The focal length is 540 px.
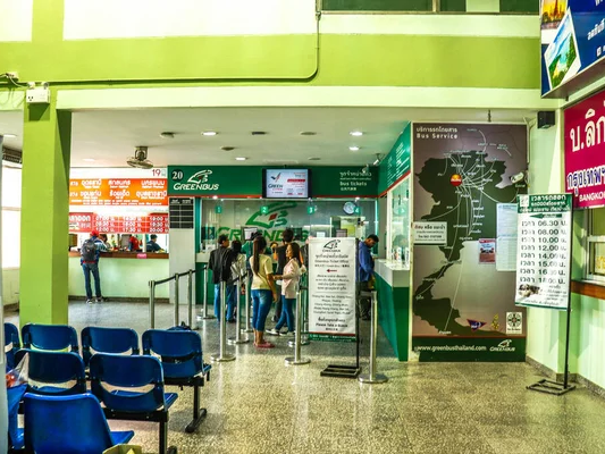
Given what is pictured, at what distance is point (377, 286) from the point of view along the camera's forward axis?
8.70m

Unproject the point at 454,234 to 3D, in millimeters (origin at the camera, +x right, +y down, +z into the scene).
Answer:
(1750, 85, 6279)

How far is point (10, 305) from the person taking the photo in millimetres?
10031

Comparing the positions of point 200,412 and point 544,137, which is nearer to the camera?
point 200,412

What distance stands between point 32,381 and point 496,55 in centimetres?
522

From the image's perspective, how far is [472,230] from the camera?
6280 millimetres

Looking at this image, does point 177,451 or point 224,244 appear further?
point 224,244

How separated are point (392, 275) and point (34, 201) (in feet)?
13.2

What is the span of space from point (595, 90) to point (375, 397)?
11.2 ft

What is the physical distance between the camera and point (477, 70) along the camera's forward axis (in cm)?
574

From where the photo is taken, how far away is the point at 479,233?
6.28 meters

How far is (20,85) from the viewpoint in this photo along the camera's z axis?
6.00 m

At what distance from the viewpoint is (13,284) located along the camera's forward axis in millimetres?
10125

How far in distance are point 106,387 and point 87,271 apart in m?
8.17

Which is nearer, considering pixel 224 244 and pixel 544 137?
pixel 544 137

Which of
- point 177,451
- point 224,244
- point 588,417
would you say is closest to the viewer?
point 177,451

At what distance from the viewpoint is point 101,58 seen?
5.93 meters

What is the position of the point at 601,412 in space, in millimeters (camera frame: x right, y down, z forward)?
(2483, 1544, 4549)

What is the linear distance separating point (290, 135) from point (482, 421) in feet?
15.2

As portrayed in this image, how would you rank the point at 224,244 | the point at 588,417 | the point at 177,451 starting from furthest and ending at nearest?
the point at 224,244
the point at 588,417
the point at 177,451

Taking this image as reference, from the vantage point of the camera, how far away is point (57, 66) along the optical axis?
19.6 ft

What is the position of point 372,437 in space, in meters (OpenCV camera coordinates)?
(0.52, 1.54, 3.99)

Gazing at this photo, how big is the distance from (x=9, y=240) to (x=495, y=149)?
9065mm
